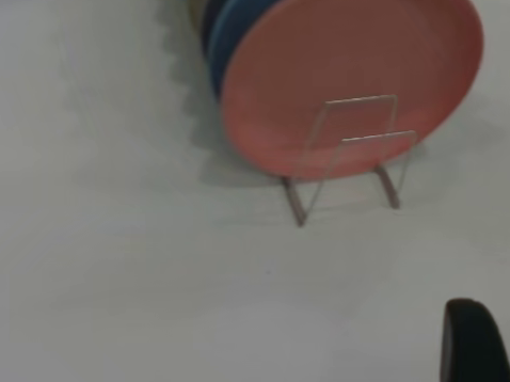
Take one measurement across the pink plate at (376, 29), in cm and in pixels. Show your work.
True size ~ 19.6 cm
Edge pixels: (227, 132), (474, 9)
Apparent size = sqrt((474 - 227)**2 + (132 - 9)**2) = 276 px
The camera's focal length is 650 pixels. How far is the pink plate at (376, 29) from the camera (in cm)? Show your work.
Depth = focal length * true size / apparent size = 650 * 19.6 / 276 = 46.2 cm
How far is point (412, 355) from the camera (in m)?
0.480
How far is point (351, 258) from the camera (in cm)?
51.7
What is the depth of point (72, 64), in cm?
57.4
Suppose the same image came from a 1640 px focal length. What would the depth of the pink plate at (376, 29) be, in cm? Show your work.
Depth = focal length * true size / apparent size = 1640 * 19.6 / 276 = 116.5 cm
